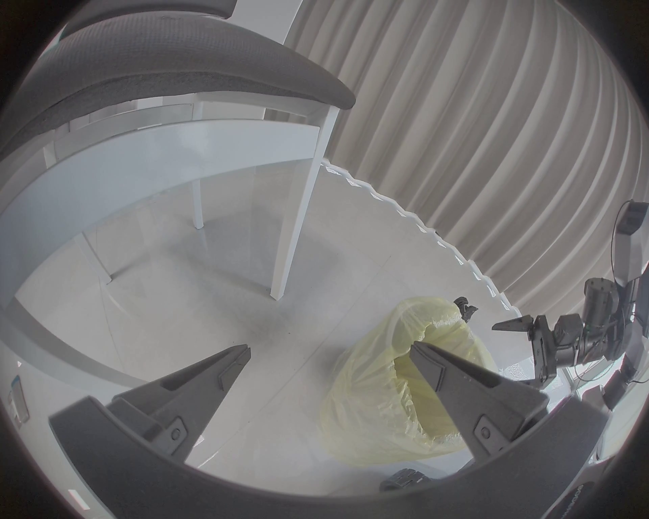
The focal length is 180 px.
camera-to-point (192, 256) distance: 44.0cm
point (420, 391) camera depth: 27.0cm
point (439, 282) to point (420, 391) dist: 64.3cm
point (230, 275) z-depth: 44.9cm
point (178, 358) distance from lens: 26.9cm
